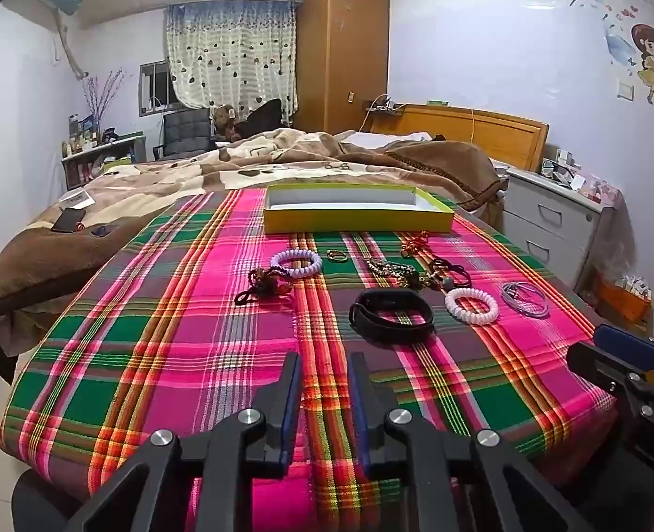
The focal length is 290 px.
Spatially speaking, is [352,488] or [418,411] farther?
[418,411]

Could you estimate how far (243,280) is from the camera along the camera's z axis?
0.279 meters

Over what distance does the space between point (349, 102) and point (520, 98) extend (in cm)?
134.5

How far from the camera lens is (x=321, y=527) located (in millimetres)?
94

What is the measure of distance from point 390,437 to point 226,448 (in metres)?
0.045

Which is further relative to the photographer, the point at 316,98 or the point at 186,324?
the point at 316,98

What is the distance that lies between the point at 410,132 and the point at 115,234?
75.36 inches

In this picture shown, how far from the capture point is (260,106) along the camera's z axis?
2508 millimetres

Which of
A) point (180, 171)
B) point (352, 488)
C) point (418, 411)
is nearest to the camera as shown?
point (352, 488)

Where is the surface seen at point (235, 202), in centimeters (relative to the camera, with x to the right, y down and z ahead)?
(-17.2, -12.0, 51.7)

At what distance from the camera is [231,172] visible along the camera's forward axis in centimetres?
97.7

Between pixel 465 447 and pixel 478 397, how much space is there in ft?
0.388

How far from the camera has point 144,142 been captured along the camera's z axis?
210.2cm

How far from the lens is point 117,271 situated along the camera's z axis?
0.282 metres

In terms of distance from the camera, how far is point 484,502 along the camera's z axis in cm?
4.1

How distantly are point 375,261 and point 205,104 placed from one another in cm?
271.9

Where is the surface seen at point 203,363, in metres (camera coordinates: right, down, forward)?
(-0.086, 0.066, 0.178)

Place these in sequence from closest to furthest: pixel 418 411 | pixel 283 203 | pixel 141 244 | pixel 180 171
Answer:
pixel 418 411 < pixel 141 244 < pixel 283 203 < pixel 180 171

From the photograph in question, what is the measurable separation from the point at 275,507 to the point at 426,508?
9.7 centimetres

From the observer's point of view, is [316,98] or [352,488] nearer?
[352,488]

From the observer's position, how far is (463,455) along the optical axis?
0.193 ft

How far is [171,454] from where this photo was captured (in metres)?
0.054

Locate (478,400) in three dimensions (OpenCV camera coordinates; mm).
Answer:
(99, 86, 154)
